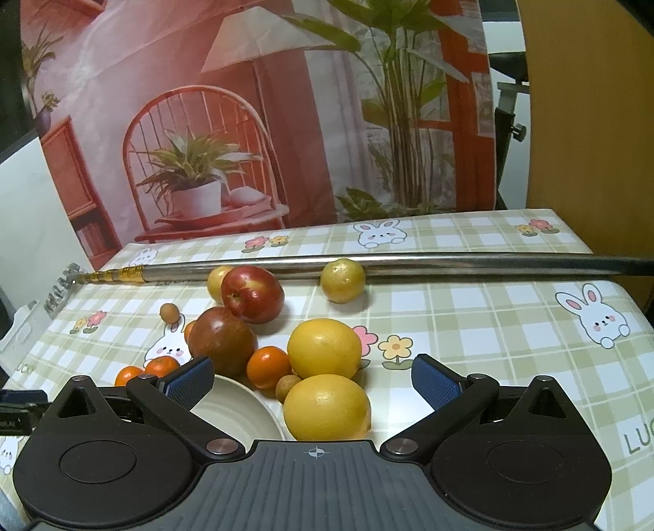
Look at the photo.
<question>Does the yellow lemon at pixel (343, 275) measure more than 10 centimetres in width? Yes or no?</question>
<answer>No</answer>
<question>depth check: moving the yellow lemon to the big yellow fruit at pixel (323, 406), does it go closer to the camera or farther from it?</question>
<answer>Closer</answer>
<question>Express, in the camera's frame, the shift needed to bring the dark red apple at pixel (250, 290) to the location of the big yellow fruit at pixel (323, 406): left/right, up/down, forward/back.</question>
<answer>7.2 centimetres right; 7.5 centimetres down; 12.3 centimetres back</answer>
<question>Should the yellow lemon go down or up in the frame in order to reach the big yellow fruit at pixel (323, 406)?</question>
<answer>Down</answer>
